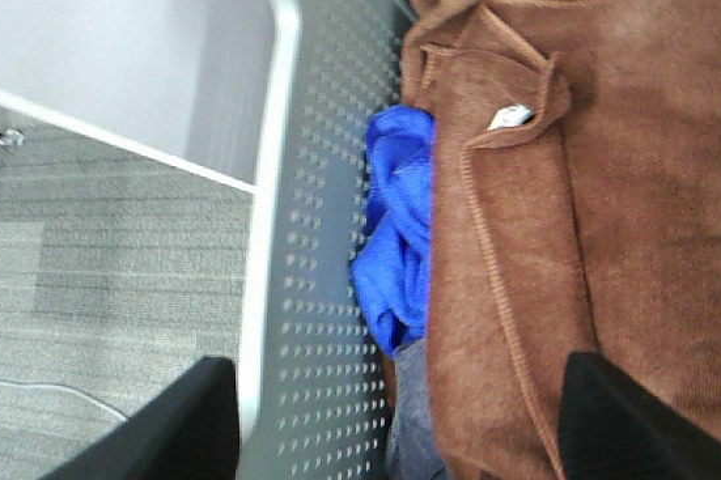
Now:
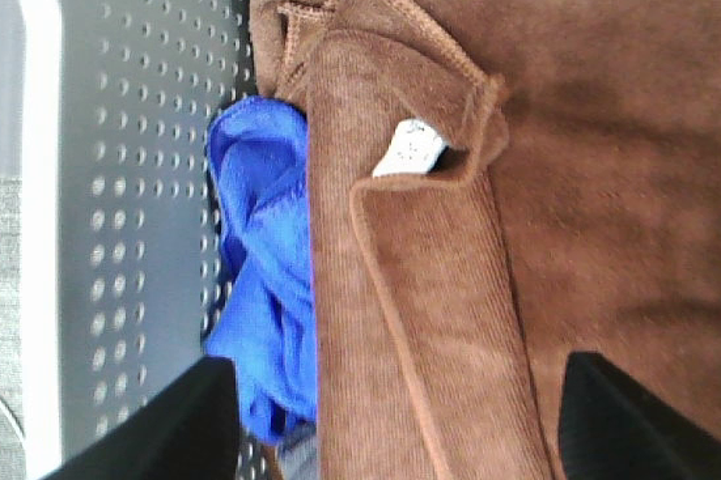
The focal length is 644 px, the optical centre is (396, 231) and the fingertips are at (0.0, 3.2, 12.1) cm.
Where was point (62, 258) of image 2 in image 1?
[279, 189]
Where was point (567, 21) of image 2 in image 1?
[626, 46]
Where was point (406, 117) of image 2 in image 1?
[504, 106]
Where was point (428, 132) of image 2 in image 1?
[518, 110]
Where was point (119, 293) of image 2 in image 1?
[306, 226]
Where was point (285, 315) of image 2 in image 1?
[409, 251]
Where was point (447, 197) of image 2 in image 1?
[530, 157]
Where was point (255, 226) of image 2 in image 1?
[394, 179]
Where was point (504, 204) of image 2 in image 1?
[572, 165]
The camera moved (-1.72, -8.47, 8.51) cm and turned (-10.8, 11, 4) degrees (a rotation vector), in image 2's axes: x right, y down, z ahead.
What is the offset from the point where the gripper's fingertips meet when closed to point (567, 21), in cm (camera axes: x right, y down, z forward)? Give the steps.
Match in image 1: (626, 46)
Lens distortion: small
Corrected for the turn = (626, 46) rotated by (10.8, -11, -4) degrees = (488, -94)
Shift in y = -94 - 21 = -115 px
Pixels from centre = -94 - 231 = -325 px
Depth = (focal length * move down - pixels from centre * move ahead) / shift = (644 * (-8.47) - (-325) * 8.51) / (-115) = (-5454.68 - (-2765.75)) / (-115) = -2688.93 / (-115) = 23.4 cm
Right of the camera = (x - centre x) * depth / focal length = (567 - 396) * 23.4 / 644 = 6.2 cm
Down from the camera = (y - centre y) * depth / focal length = (21 - 231) * 23.4 / 644 = -7.6 cm
Offset = (right, down, depth) - fingertips = (6.2, -7.6, 23.4) - (0.0, 3.2, 12.1) = (6.2, -10.8, 11.3) cm
Would closing now pinch that exact spot? no
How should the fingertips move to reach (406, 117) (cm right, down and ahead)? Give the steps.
Match in image 1: (504, 106)
Lens distortion: small
Corrected for the turn = (504, 106) rotated by (10.8, -11, -4) degrees = (368, -27)
Shift in y = -27 - 117 = -144 px
Pixels from centre = -27 - 231 = -258 px
Depth = (focal length * move down - pixels from centre * move ahead) / shift = (644 * (-8.47) - (-258) * 8.51) / (-144) = (-5454.68 - (-2195.58)) / (-144) = -3259.1 / (-144) = 22.6 cm
Right of the camera = (x - centre x) * depth / focal length = (406 - 396) * 22.6 / 644 = 0.4 cm
Down from the camera = (y - centre y) * depth / focal length = (117 - 231) * 22.6 / 644 = -4.0 cm
Offset = (right, down, depth) - fingertips = (0.4, -4.0, 22.6) - (0.0, 3.2, 12.1) = (0.4, -7.2, 10.5) cm
Would closing now pinch that exact spot? no
